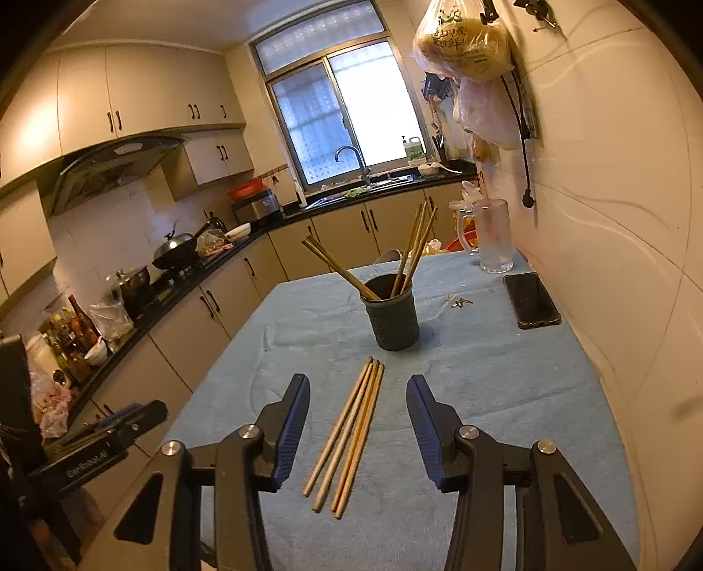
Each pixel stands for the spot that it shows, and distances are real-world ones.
Going straight from the point at (195,282) to the point at (239,172) covers 121 centimetres.
Measured in 3D, the distance from the point at (439,94) to the point at (280,445) is 193 centimetres.
The range from the camera to the point at (143,380) is 81 centimetres.
The distance of the point at (193,172) from the point at (169,364) is about 127 centimetres.
In this image, the depth of the point at (280,445) is roughly 8 centimetres.
